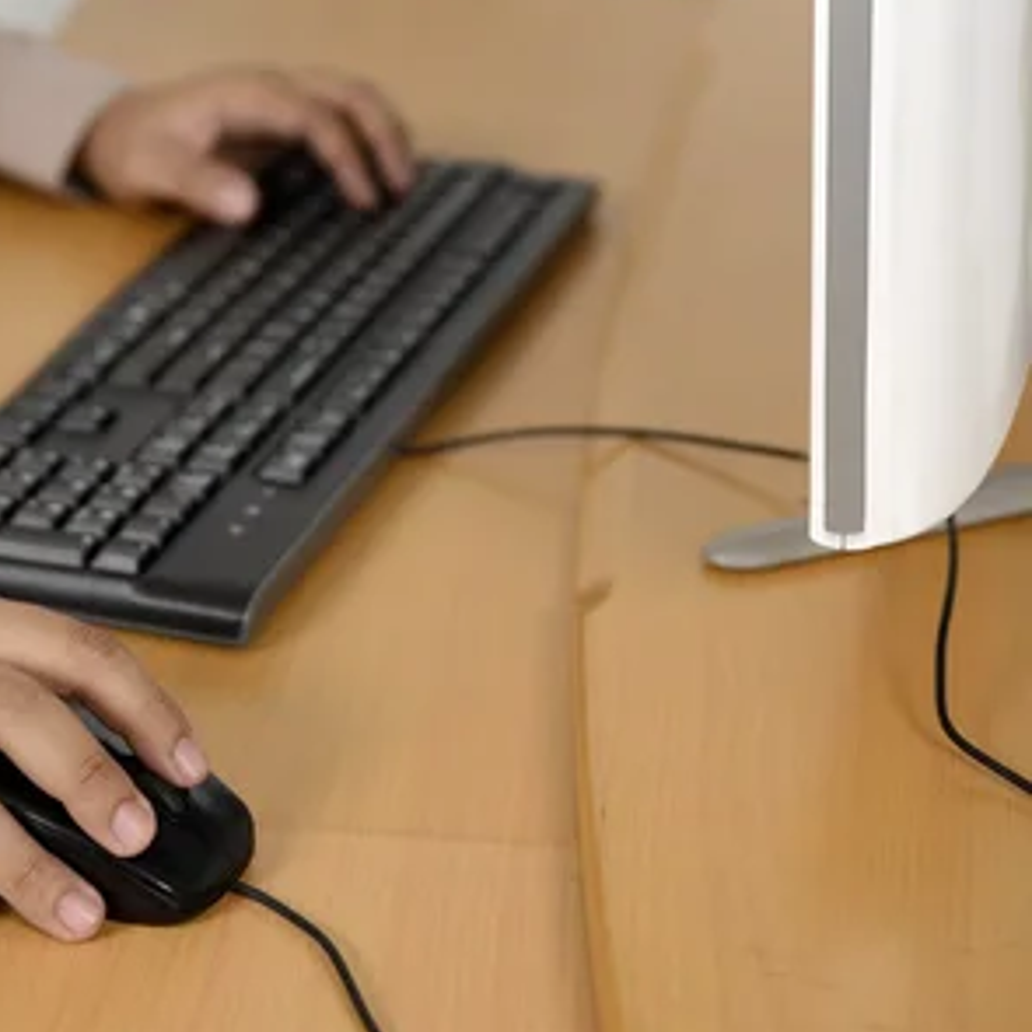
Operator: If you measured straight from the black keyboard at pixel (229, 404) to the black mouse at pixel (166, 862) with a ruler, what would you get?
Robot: 32.8 cm.
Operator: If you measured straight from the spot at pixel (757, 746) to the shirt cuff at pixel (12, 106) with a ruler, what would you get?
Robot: 64.9 cm.
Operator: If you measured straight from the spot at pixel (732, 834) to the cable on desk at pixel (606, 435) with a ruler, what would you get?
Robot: 29.6 cm.
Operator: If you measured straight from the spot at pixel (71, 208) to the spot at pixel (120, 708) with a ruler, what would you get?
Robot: 58.3 cm.
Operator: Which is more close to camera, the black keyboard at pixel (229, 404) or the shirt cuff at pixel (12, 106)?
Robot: The black keyboard.
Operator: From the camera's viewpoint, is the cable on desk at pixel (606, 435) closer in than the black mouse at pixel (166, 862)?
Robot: No.
